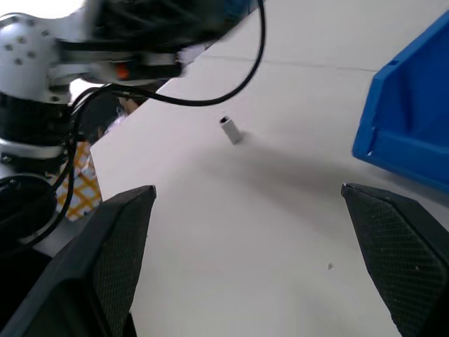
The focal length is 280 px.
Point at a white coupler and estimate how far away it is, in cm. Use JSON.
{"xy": [229, 130], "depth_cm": 36.1}
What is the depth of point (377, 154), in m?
0.199
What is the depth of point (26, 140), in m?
0.254
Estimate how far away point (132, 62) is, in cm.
18.8
